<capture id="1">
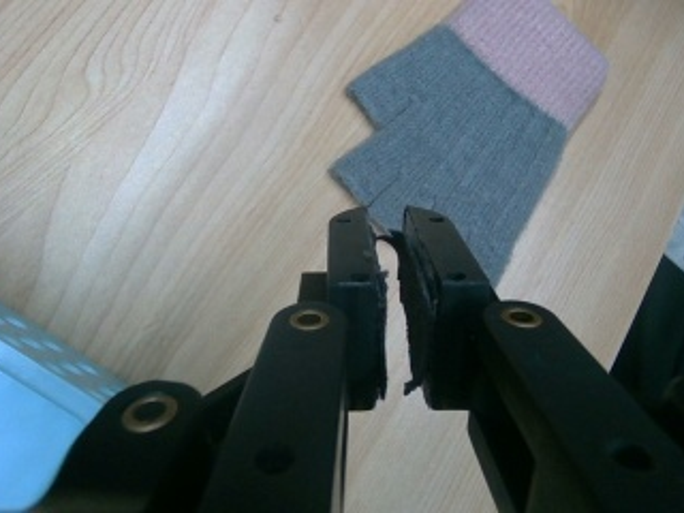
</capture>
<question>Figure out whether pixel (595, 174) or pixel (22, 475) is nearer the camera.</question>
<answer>pixel (22, 475)</answer>
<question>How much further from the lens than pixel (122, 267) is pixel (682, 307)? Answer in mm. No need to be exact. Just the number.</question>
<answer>52</answer>
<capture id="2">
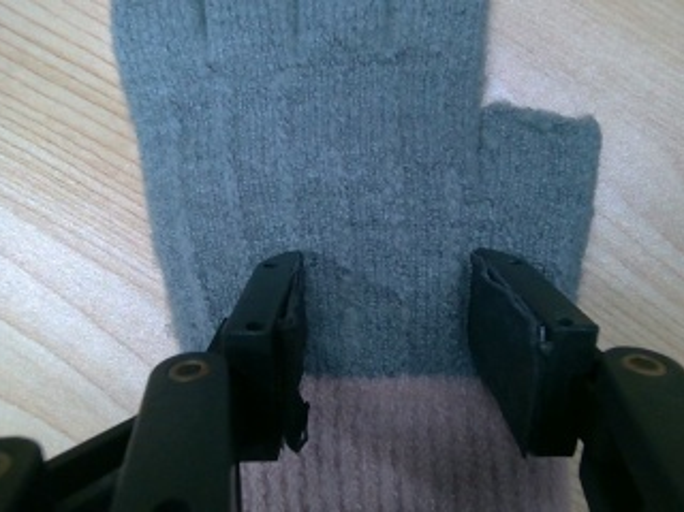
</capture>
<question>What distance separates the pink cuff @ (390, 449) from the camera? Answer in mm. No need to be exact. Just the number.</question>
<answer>95</answer>
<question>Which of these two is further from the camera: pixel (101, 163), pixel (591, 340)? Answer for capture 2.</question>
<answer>pixel (101, 163)</answer>
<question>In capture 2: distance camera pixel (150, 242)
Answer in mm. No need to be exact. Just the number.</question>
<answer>116</answer>
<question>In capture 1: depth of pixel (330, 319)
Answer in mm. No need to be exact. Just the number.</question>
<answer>78</answer>
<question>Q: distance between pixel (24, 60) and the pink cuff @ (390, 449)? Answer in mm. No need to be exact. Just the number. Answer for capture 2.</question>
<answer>130</answer>
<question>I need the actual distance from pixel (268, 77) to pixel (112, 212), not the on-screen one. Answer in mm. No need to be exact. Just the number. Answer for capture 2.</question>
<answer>54</answer>
